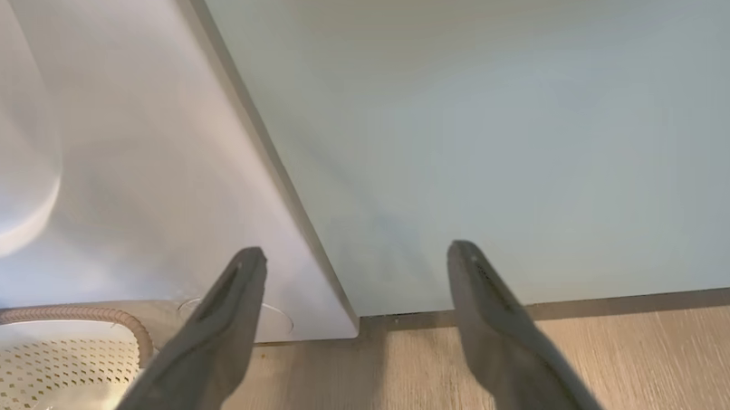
- Pixel <91, 172>: more than 10 centimeters from the lens or not?
[a] No [b] Yes
- b
- Can you tell me whether pixel <565, 8> or pixel <322, 397> is closer to the camera?
[a] pixel <565, 8> [b] pixel <322, 397>
- a
- Need depth of pixel <657, 46> from the camera.
[a] 86.9 centimeters [b] 41.3 centimeters [c] 19.7 centimeters
- c
- Compute the depth of pixel <136, 200> in camera coordinates.
[a] 14.5 centimeters [b] 28.8 centimeters
- b
- Pixel <392, 202> closer than 39 centimeters to the lens?
[a] Yes [b] No
- a
- what is distance of pixel <641, 190> to the camera
[a] 53.0 centimeters [b] 27.3 centimeters
- b
